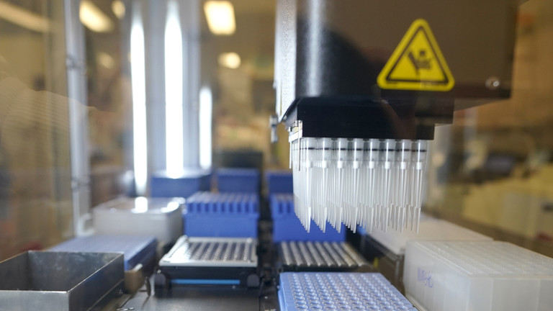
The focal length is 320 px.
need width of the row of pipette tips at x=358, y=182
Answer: ~6.0 cm.
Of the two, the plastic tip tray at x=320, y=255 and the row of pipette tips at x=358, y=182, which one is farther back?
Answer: The plastic tip tray.
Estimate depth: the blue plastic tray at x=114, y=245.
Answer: ~29.5 cm.
